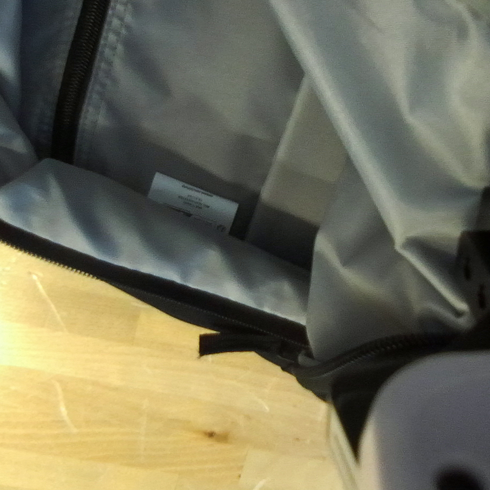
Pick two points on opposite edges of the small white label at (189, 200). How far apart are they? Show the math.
True size: about 4.5 cm
Endpoints: (150, 186), (234, 218)
Size in the image = sqrt((234 - 150)^2 + (218 - 186)^2) = 90 px
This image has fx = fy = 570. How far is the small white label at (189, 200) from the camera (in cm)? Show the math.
Distance from the camera = focal length * true size / size in the image = 570 * 4.5 / 90 = 28.5 cm
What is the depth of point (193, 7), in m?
0.273
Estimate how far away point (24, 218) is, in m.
0.241
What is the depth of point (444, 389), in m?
0.076
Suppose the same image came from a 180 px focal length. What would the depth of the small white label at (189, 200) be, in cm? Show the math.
Distance from the camera = focal length * true size / size in the image = 180 * 4.5 / 90 = 9.0 cm
